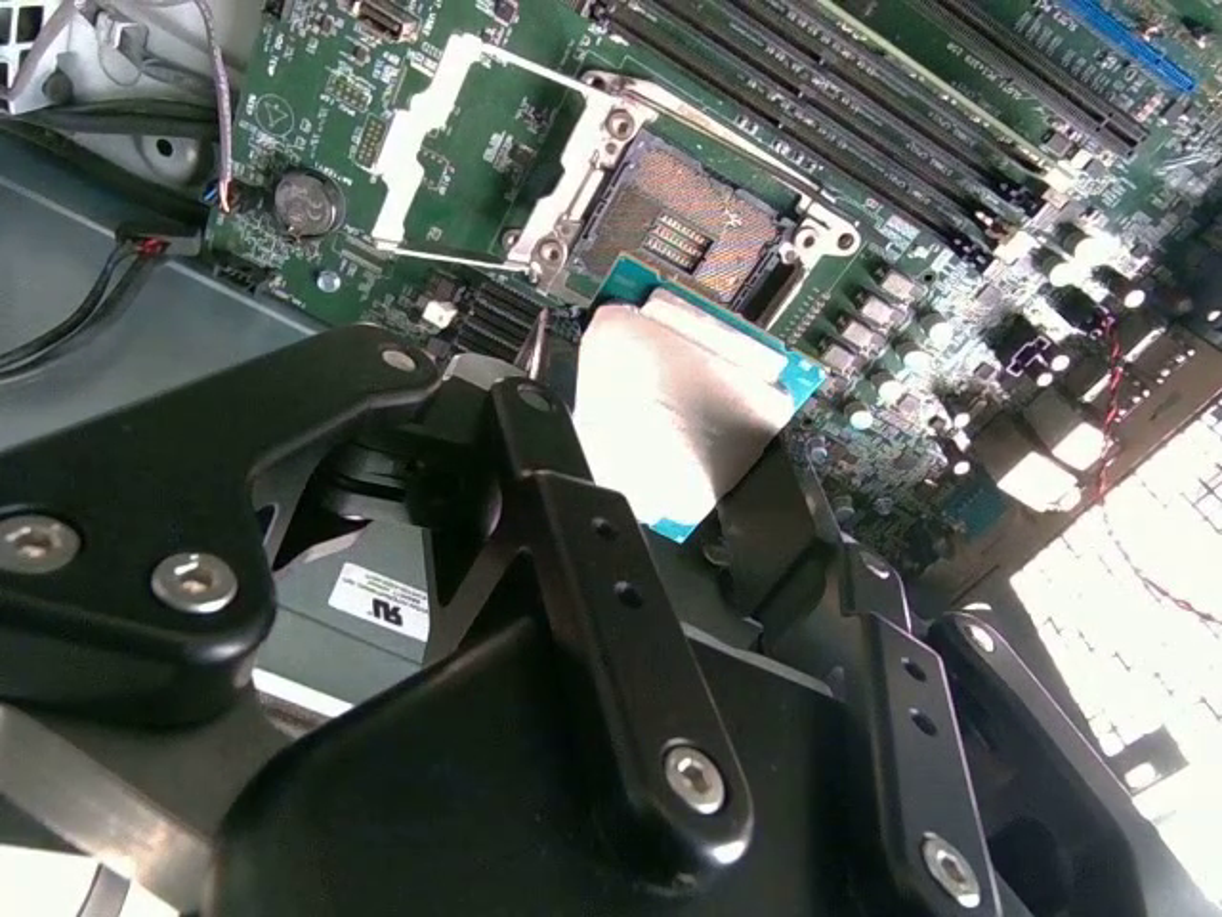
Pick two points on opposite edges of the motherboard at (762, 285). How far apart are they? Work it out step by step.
Actual span: about 31.7 cm
Edge pixels: (249, 285), (1179, 285)
Span in the image = 1179 - 249 = 930 px
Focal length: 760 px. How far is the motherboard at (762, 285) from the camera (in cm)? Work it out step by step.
Depth = focal length * actual span / span in the image = 760 * 31.7 / 930 = 25.9 cm
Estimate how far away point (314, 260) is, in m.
0.264
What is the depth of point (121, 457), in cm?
7.0
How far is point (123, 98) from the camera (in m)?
0.252
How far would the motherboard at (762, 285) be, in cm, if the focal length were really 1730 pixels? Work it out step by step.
Depth = focal length * actual span / span in the image = 1730 * 31.7 / 930 = 59.0 cm
